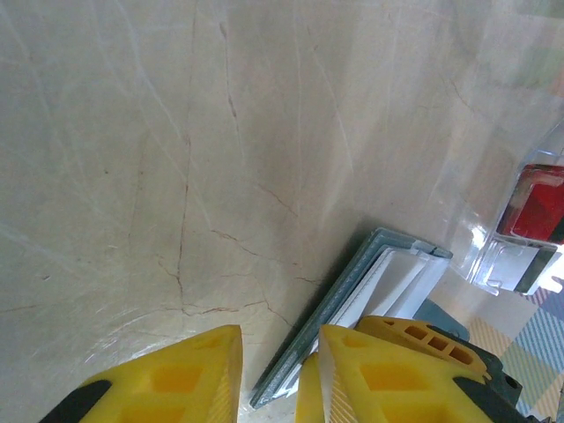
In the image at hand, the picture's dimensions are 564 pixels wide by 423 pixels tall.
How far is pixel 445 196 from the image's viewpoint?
0.654 ft

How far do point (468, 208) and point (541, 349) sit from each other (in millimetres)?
653

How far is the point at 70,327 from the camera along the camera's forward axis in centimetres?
7.8

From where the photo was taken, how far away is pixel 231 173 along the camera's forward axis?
86 mm

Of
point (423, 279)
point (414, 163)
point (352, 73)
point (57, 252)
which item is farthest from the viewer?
point (423, 279)

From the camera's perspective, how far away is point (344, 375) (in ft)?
0.21

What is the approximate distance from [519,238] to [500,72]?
0.24 metres

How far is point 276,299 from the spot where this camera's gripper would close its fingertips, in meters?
0.04

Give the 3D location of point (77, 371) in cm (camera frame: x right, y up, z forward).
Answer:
(-5.0, -4.0, 8.6)

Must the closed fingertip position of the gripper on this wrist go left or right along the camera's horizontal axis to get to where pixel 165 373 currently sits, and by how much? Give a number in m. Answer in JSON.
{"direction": "left", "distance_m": 0.024}

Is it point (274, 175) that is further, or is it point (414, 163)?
point (414, 163)

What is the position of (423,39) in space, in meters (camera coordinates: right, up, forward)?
(0.046, 0.055, 0.109)

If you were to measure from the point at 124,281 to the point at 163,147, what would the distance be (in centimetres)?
3.4

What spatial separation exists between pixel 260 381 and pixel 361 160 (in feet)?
0.37

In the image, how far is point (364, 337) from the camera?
0.08 metres

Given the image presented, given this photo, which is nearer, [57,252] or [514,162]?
[57,252]

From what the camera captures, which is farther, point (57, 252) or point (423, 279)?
point (423, 279)

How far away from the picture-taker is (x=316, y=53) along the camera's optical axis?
3.30 inches

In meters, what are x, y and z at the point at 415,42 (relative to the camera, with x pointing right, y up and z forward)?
(0.043, 0.053, 0.107)

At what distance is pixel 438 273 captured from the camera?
0.818 feet

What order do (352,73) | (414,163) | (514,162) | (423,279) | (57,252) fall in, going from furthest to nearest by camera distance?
(514,162) → (423,279) → (414,163) → (352,73) → (57,252)

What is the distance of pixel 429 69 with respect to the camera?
12.0 cm

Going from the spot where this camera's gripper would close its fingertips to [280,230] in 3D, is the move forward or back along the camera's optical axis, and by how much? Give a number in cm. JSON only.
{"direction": "forward", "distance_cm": 1.9}

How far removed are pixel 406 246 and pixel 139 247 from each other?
13.5 cm

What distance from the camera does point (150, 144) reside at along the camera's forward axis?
6.8cm

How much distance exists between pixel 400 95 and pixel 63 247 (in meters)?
0.11

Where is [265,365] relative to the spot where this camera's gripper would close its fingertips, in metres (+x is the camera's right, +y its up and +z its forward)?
(-0.006, -0.035, 0.065)
